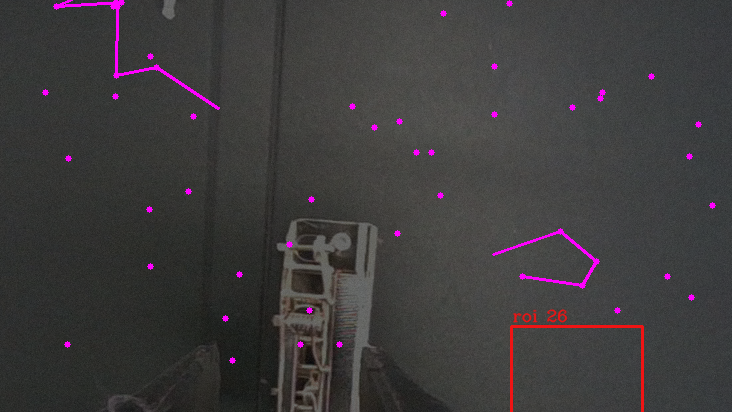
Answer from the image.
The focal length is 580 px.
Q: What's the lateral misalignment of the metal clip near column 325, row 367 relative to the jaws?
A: right by 1.1 centimetres
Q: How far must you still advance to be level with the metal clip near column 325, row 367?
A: around 2.1 centimetres
